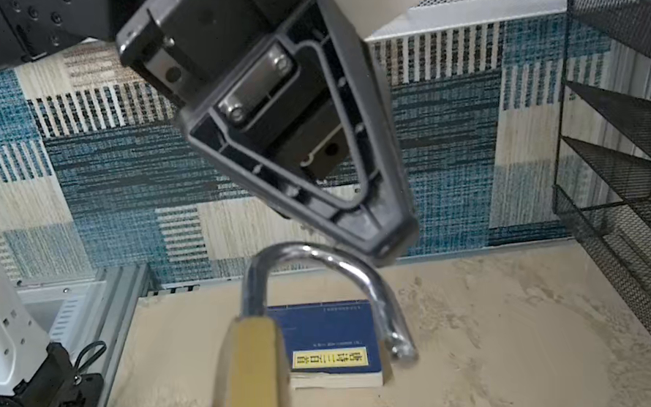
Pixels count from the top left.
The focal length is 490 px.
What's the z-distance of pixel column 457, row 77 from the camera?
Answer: about 71.7 centimeters
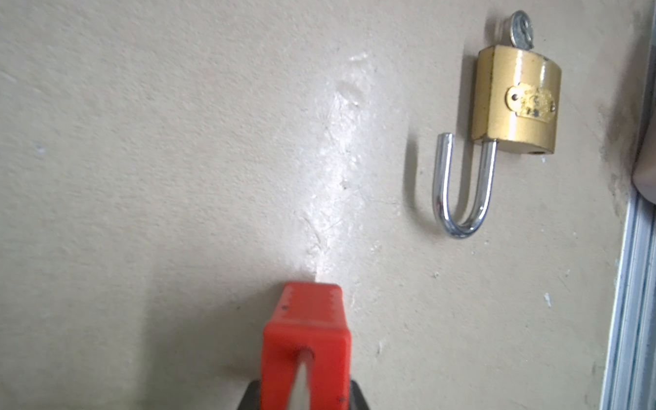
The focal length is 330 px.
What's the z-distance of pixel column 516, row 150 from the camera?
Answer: about 17.5 centimeters
